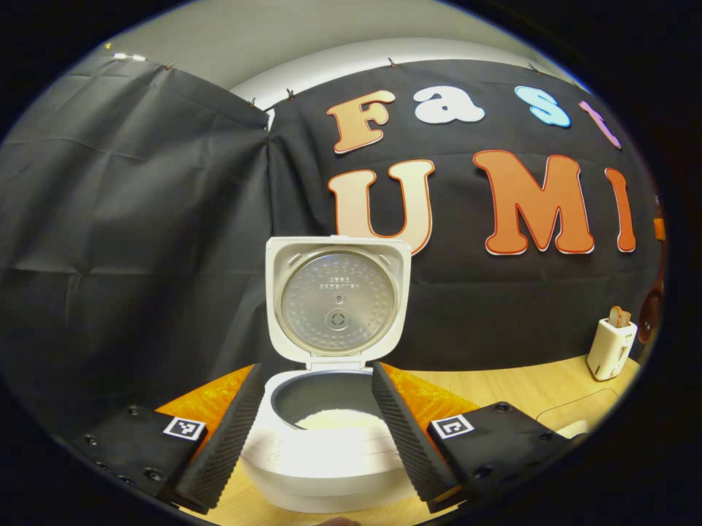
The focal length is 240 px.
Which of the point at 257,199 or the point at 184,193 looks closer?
the point at 184,193

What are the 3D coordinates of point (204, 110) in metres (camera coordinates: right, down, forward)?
(-0.579, -0.751, 0.642)

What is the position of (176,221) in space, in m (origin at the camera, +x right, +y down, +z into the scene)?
(-0.503, -0.142, 0.536)

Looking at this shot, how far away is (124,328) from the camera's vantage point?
1.181ft

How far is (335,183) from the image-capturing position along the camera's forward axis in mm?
750

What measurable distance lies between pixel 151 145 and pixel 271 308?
72.3cm

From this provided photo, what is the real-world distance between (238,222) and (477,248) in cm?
76.5

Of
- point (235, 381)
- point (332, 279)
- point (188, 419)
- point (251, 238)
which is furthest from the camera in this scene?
point (251, 238)

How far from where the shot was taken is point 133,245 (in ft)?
1.347

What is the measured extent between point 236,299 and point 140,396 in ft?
1.644

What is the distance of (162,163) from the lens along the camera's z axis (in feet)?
1.613

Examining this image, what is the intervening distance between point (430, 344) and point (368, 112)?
906 mm

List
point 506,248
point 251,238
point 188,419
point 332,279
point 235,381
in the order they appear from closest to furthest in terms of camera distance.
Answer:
point 188,419 < point 235,381 < point 332,279 < point 506,248 < point 251,238

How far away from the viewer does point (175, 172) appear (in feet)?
1.750

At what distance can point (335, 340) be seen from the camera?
0.393m

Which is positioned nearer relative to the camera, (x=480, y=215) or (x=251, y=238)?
(x=480, y=215)

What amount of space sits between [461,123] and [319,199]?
58.0 centimetres

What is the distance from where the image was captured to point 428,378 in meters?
0.601

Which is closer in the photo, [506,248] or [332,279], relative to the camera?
[332,279]

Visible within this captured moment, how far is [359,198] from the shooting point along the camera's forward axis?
700mm

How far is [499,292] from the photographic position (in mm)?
541

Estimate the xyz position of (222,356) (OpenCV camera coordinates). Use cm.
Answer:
(-40.1, 34.6, 61.4)

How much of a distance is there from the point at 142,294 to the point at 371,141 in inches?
34.27
